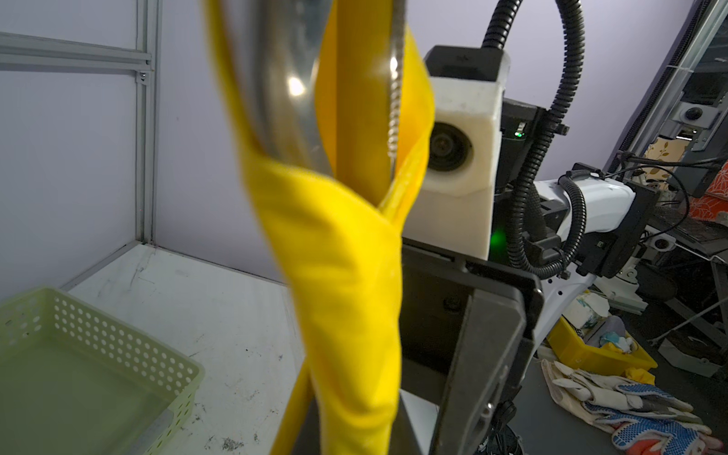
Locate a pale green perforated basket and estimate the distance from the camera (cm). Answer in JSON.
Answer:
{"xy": [45, 368], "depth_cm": 44.1}

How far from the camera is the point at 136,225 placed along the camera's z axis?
74.7cm

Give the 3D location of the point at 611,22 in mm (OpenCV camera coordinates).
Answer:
(466, -361, 573)

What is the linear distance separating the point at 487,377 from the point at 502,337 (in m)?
0.016

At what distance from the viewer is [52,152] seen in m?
0.490

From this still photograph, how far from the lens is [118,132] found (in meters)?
0.612

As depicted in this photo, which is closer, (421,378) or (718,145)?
(421,378)

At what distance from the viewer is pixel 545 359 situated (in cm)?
76.6

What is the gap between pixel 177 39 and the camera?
0.605 m

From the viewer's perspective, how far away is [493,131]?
0.096 m

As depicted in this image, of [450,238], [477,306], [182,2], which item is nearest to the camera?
[477,306]

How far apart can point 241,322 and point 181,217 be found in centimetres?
32.4

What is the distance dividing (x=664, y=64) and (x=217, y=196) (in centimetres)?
97.7

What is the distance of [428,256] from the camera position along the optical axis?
148mm

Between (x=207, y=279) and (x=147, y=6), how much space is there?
0.528 meters

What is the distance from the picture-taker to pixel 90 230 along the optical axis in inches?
24.18

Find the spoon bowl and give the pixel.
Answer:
(293, 59)

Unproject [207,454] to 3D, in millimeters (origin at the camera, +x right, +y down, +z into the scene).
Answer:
(-208, 281, 421)

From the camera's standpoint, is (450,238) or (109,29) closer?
(450,238)

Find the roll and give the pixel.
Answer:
[344,296]
